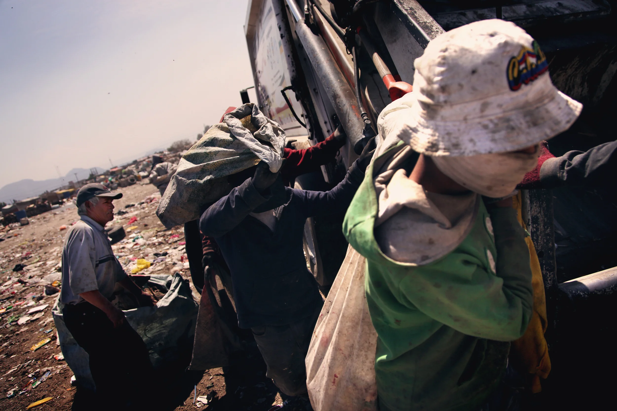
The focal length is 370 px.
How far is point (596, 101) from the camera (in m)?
1.569
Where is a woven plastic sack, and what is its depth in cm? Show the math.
Pixel: (147, 323)
Endpoints: (65, 355), (197, 309)
Size in the image = √((197 − 65)² + (355 − 309)²) = 140 px
Physical size ≈ 77.8 cm
Depth = focal length × physical size / size in the image = 370 × 77.8 / 140 = 205.6 cm
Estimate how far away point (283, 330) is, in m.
1.573
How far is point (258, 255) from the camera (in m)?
1.500
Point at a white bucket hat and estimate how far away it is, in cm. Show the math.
Pixel: (479, 95)
Endpoints: (379, 115), (581, 104)
Size in the image = √((581 − 379)² + (115 − 104)²) = 202 px
Physical size ≈ 35.7 cm
Depth = focal length × physical size / size in the image = 370 × 35.7 / 202 = 65.4 cm
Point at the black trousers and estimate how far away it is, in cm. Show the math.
Pixel: (110, 353)
Endpoints: (78, 304), (141, 400)
Size in the image = √((141 − 78)² + (400 − 304)²) = 115 px
Physical size ≈ 57.2 cm
Depth = focal length × physical size / size in the image = 370 × 57.2 / 115 = 184.0 cm
